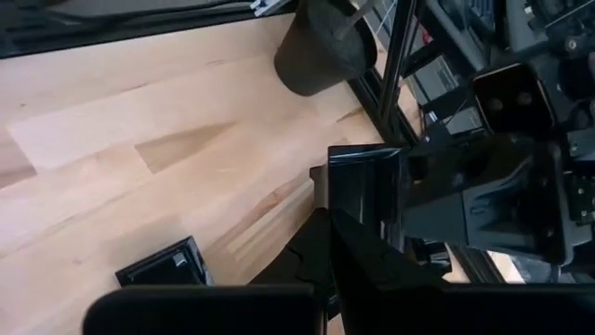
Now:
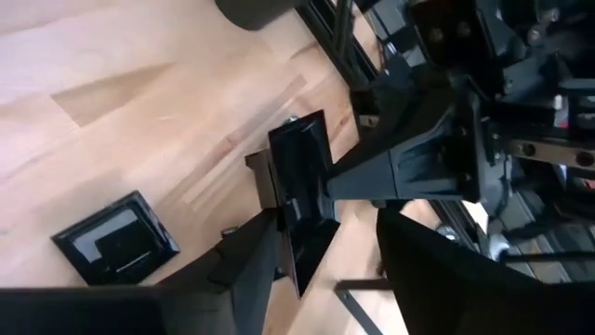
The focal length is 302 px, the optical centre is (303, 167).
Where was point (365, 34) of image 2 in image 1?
[408, 103]
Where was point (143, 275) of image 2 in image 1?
hidden
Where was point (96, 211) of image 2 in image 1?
[153, 252]
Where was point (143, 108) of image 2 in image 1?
[206, 160]
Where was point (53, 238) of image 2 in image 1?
[116, 274]
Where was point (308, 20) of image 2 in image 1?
[356, 88]
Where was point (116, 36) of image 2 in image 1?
[193, 97]
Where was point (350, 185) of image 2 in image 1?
moved
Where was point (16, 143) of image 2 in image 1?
[102, 184]
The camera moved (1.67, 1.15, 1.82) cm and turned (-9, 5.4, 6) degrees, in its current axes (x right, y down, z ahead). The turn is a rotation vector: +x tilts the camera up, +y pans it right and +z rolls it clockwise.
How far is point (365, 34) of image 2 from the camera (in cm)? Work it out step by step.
Match in image 1: (408, 103)
Lens distortion: small
Corrected for the turn = (408, 103) rotated by (9, -5.4, -6) degrees = (372, 44)
Disparity in y = 44 - 34 = 10 px
Pixels from centre = 44 - 167 = -123 px
Depth = (focal length × move down - pixels from centre × move ahead) / disparity = (302 × 1.15 - (-123) × 1.82) / 10 = (347.3 - (-223.86)) / 10 = 571.16 / 10 = 57.1 cm
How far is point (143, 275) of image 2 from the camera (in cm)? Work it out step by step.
Match in image 1: hidden, so can't triangulate
Estimated depth ≈ 23.0 cm
